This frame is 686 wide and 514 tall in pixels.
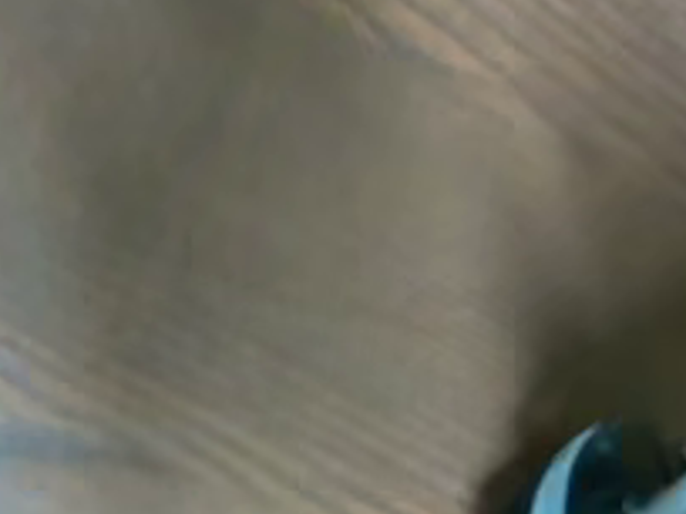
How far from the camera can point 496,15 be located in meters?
0.45

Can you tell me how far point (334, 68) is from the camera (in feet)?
1.39

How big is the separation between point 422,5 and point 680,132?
12.9cm

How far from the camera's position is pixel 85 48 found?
389 mm

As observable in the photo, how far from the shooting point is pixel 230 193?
40.1 centimetres

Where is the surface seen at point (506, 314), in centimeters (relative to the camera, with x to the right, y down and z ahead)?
(6.4, 2.2, 43.5)

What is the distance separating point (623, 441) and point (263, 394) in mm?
146

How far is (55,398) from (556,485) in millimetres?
187

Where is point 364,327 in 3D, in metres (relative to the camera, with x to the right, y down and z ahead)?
(0.008, 0.026, 0.413)

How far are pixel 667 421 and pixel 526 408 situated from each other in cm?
6.6

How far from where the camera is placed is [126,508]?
1.223ft

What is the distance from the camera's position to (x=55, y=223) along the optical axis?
0.38m

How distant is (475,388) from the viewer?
16.76 inches

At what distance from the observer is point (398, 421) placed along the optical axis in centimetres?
41.3

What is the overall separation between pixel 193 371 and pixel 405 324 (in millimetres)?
84

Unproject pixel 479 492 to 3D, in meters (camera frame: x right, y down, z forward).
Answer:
(0.051, 0.090, 0.420)

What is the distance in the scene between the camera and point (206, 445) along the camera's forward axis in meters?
0.39
